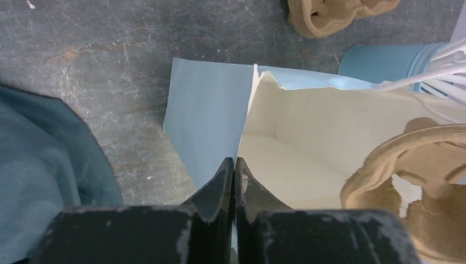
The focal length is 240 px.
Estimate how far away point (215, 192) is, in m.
0.09
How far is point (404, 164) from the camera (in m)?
0.16
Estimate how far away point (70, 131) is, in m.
0.29
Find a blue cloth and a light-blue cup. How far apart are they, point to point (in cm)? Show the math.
Blue cloth: pixel (57, 177), depth ≈ 24.1 cm
Light-blue cup: pixel (376, 64), depth ≈ 41.9 cm
Gap across the image ≈ 46.3 cm
Depth gap = 41.9 − 24.1 = 17.8 cm
Straight-line distance = √(gap across the image² + depth gap²) = √(46.3² + 17.8²) = 49.6 cm
